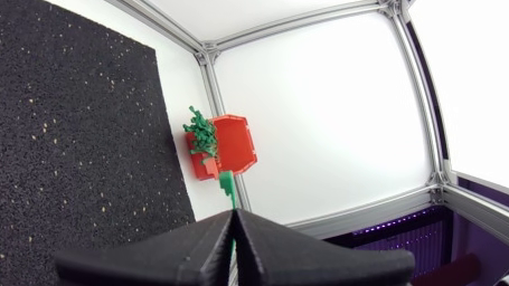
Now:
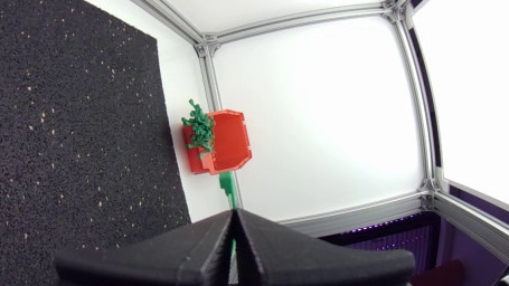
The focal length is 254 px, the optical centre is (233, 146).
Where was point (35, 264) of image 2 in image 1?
[39, 266]
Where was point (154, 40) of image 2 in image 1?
[153, 51]
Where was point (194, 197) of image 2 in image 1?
[199, 202]
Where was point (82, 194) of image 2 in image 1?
[85, 200]
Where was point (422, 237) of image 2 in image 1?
[436, 232]
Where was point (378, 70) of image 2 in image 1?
[379, 67]
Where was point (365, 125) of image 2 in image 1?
[369, 123]
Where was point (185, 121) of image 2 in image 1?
[186, 127]
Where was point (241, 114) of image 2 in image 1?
[244, 119]
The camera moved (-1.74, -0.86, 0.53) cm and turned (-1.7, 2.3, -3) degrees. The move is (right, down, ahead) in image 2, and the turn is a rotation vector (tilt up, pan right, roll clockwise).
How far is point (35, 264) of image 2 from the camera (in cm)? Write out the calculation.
Match in image 1: (39, 266)
Lens distortion: too large to triangulate
Depth by eye ≈ 17.0 cm
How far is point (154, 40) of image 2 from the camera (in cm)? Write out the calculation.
Match in image 1: (153, 51)
Lens distortion: too large to triangulate
Depth by eye ≈ 51.7 cm
